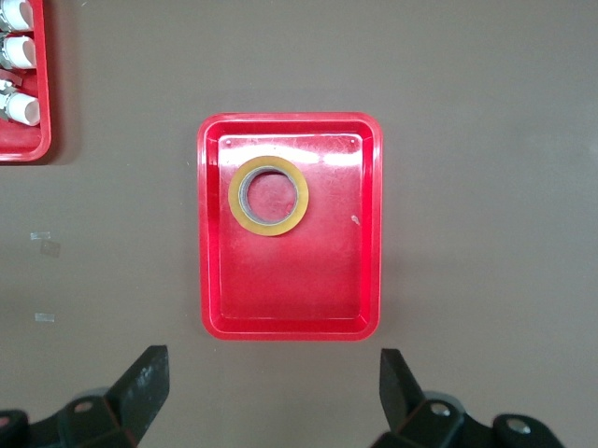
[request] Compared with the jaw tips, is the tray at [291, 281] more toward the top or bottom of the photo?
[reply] Top.
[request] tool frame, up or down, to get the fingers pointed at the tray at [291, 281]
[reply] down
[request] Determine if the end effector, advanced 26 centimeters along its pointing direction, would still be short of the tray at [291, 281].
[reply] Yes.
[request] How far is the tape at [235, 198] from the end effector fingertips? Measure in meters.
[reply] 0.361
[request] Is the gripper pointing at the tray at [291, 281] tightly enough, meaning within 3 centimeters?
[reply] No.
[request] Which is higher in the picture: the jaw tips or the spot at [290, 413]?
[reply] The jaw tips.
